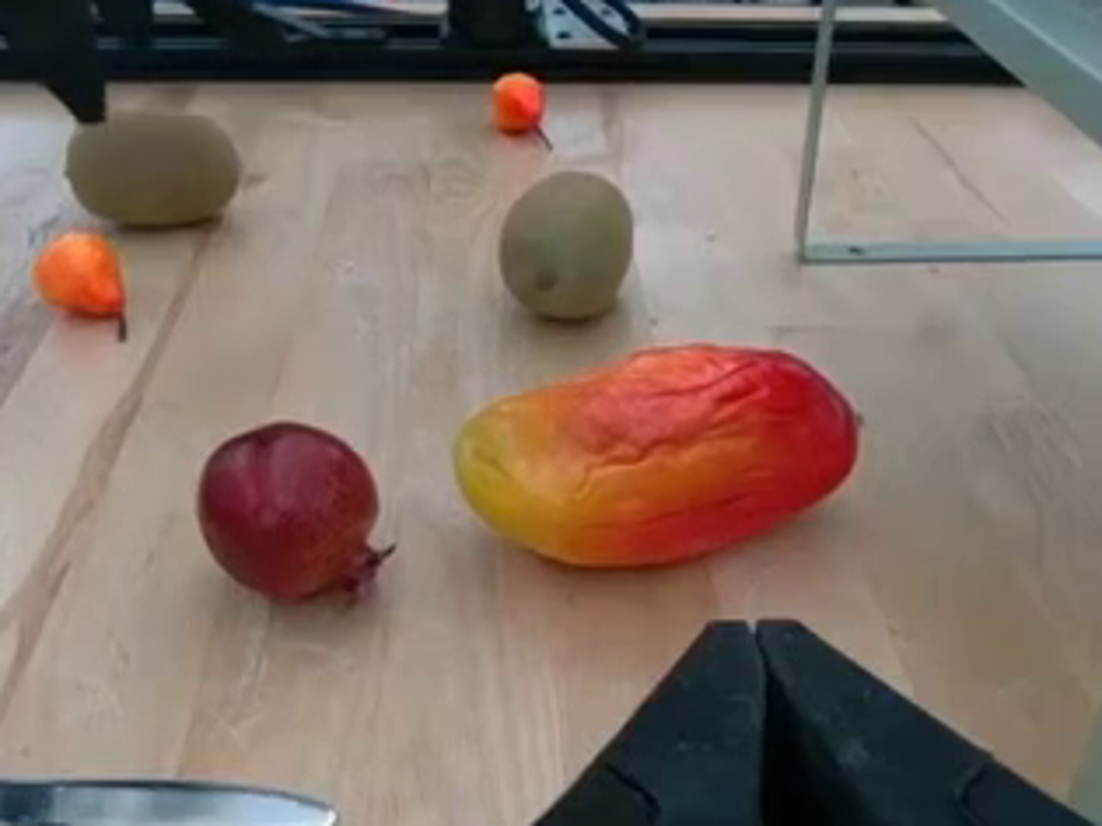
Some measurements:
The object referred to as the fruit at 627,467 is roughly 113 mm long.
